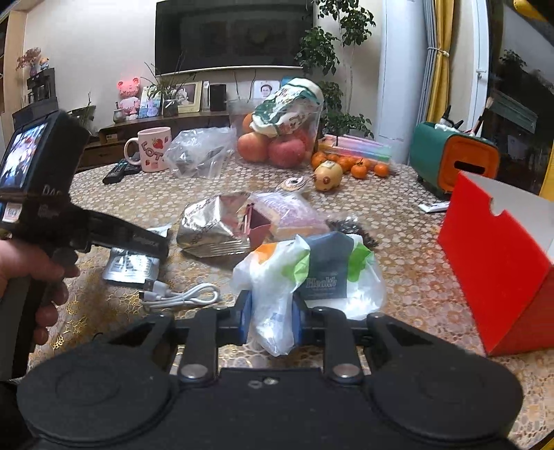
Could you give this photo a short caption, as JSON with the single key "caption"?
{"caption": "A cluttered table with packets, plastic bags, fruit and a pink mug"}
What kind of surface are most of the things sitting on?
They are on a table with a brown, speckled-looking patterned top.
Pick the nearer of pixel column 155, row 159 and the silver packet at column 130, row 267. Return JSON.
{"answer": "silver packet at column 130, row 267"}
The white plastic bag at column 277, row 277 — depth, in mm? Return JSON.
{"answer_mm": 134}
From the camera, how far is pixel column 420, row 114, in mm? Return JSON.
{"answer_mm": 1284}
What depth does the camera see pixel column 377, row 422 at, in mm? Return JSON.
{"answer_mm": 38}
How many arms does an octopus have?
Eight arms
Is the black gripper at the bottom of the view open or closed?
The gripper is open, with its two jaws apart.
